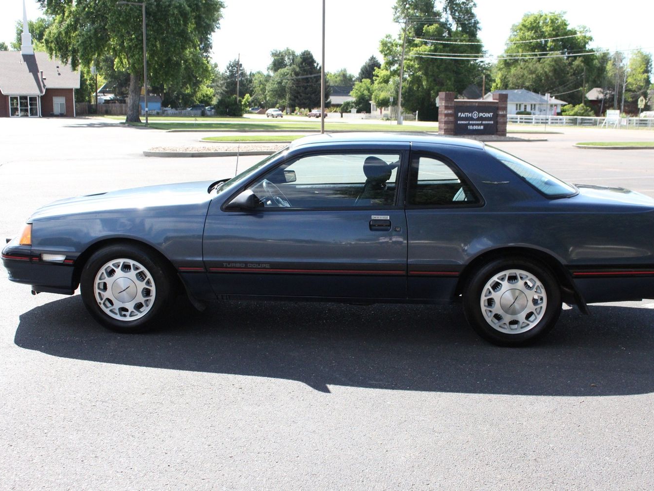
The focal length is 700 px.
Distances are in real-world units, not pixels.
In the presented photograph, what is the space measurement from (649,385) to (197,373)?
2957 mm

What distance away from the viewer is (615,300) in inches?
202

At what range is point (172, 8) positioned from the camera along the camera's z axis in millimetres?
51412

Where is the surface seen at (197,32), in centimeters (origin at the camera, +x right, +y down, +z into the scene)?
(-1038, -1710, 5655)

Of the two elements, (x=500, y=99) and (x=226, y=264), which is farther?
(x=500, y=99)

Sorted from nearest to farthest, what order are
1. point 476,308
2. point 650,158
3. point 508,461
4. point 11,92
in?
point 508,461, point 476,308, point 650,158, point 11,92

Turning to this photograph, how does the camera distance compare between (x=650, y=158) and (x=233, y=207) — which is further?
(x=650, y=158)

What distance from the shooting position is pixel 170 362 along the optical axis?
16.0ft

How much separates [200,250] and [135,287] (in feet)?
1.96

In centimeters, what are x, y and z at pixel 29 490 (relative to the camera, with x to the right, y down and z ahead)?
(-134, 111, 321)

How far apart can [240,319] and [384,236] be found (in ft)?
5.05

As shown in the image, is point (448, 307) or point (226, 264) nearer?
point (226, 264)

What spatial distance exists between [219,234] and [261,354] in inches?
36.8

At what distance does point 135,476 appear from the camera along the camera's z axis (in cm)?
335

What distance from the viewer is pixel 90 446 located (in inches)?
144

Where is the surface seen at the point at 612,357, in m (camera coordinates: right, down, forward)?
(2.06, 0.81, 5.03)

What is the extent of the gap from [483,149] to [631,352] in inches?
73.5

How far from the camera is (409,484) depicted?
3.29 metres

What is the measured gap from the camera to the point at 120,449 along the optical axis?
3617 mm

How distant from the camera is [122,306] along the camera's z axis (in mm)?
5375

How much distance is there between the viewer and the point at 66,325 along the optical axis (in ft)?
18.6

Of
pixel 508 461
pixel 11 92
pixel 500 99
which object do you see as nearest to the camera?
pixel 508 461

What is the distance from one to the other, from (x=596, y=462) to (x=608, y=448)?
0.20 metres
